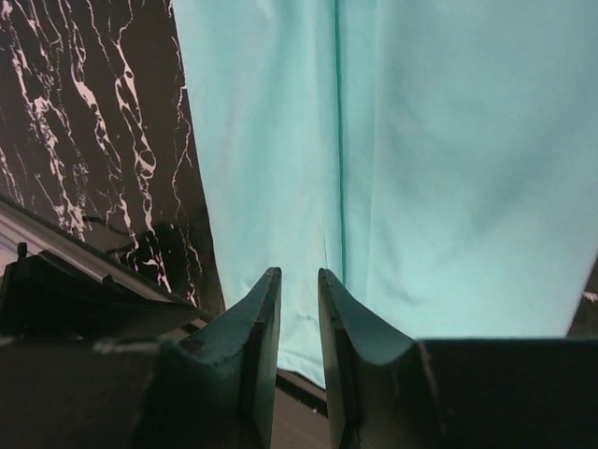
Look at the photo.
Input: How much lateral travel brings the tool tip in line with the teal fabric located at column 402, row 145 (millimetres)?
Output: Right 51 millimetres.
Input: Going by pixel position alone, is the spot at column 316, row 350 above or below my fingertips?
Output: Below.
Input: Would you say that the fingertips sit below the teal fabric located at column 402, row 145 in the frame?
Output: Yes.
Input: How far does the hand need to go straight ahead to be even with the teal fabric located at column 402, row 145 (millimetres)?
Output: 67 millimetres.
